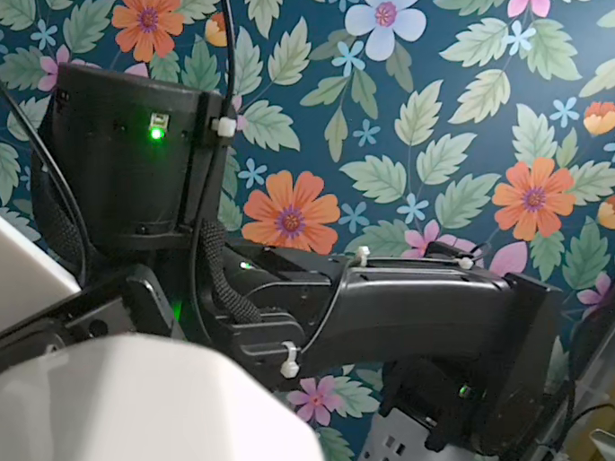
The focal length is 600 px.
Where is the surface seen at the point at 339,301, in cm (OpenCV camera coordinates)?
(1.4, 3.6, 33.0)

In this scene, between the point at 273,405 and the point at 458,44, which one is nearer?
the point at 273,405

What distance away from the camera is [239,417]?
0.10m

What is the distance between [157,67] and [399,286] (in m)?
0.53

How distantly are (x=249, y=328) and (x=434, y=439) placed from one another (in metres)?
0.25

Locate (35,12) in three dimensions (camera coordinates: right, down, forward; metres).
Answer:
(-0.348, -0.262, 0.761)

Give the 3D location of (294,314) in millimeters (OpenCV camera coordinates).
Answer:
(-8, 40, 306)

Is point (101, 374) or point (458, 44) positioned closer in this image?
point (101, 374)

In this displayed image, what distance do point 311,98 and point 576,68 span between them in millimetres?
289

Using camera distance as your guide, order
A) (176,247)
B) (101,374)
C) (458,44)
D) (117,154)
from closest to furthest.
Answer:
(101,374)
(117,154)
(176,247)
(458,44)

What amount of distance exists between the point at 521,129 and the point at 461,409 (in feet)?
1.44

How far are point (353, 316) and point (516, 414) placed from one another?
0.19 m

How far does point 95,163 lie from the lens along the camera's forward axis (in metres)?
0.23

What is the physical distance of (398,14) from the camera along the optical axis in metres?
0.80

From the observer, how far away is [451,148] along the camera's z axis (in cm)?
81.4

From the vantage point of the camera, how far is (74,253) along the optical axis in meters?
0.24

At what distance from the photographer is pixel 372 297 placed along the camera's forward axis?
1.149 ft

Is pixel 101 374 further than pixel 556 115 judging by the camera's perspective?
No

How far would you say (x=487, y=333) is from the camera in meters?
0.44

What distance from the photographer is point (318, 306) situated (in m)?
0.32

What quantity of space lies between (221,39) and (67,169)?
0.58 m

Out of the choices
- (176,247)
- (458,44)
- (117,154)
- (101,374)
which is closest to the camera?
(101,374)

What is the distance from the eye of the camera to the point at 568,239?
2.728 ft
